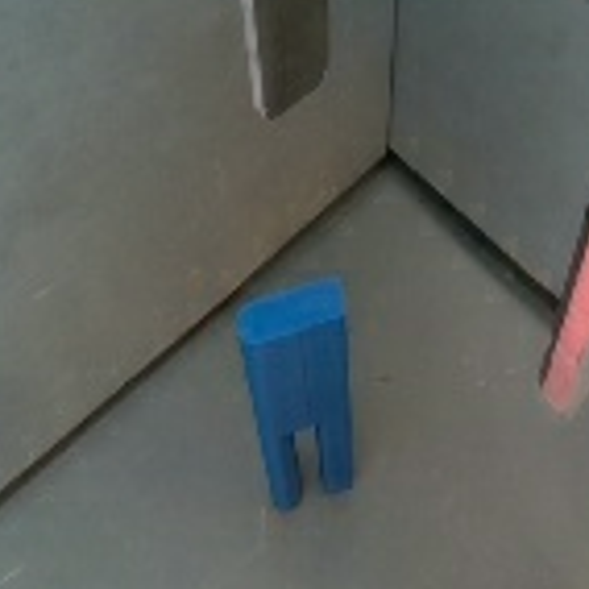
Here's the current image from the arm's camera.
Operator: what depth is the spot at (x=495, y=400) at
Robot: 32.6 centimeters.
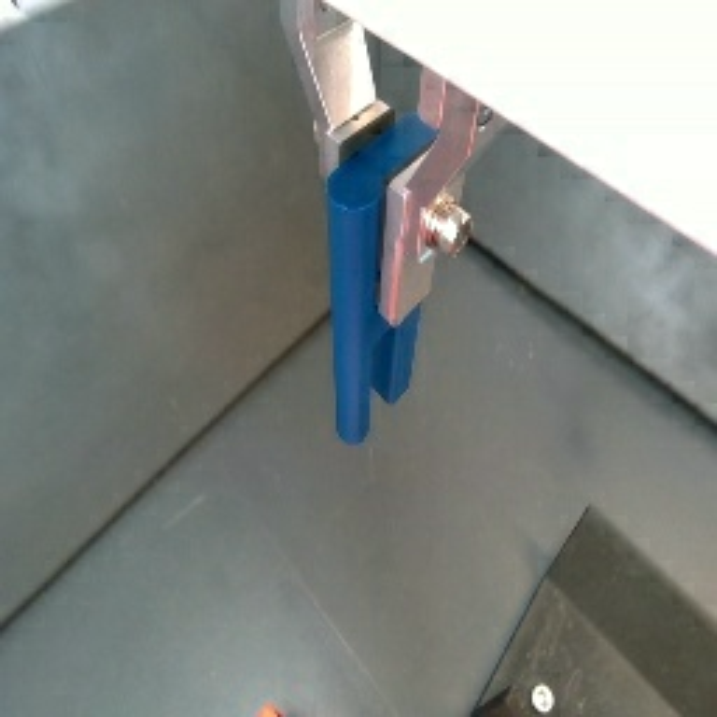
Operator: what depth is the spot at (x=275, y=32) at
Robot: 31.8 centimeters.
